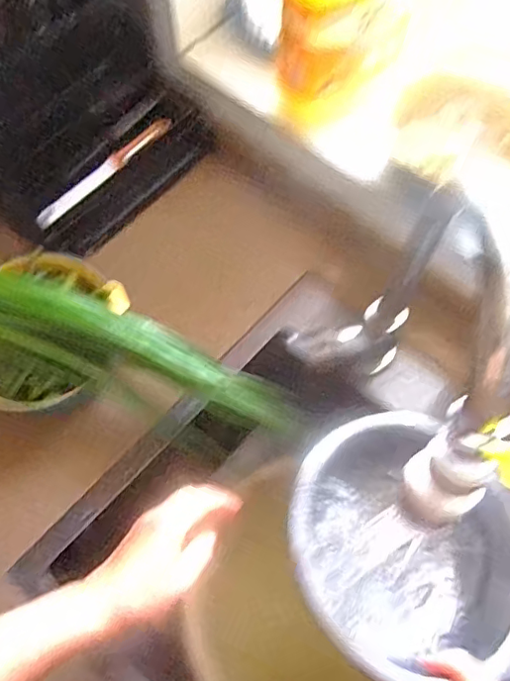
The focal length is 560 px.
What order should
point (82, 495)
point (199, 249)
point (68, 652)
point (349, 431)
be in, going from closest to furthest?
point (68, 652) < point (349, 431) < point (82, 495) < point (199, 249)

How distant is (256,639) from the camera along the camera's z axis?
1.929 ft

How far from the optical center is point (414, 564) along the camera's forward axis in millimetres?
526

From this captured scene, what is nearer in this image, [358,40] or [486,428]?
[486,428]

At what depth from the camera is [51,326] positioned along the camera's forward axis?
512mm

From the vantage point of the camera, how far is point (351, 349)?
567 millimetres

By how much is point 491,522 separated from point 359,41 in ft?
1.584

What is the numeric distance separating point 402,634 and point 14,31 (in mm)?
697

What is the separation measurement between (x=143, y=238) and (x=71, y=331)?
8.94 inches

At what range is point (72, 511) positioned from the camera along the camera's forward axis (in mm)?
546

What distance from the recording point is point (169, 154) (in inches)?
27.26

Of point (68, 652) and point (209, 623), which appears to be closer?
point (68, 652)

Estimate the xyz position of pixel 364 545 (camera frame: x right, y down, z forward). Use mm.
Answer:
(100, 187, 505)

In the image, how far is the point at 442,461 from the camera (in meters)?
0.325

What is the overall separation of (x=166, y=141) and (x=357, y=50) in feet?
0.806

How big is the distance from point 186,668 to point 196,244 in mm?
500

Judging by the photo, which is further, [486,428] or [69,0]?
[69,0]

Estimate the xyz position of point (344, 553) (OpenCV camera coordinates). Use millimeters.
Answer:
(82, 198, 513)

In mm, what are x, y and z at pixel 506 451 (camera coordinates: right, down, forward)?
(128, 57, 284)

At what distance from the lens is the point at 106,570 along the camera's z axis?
0.391 metres

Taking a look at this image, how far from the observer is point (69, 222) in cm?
63.0

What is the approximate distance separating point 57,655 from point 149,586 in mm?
70

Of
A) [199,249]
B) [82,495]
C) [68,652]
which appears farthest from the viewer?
[199,249]
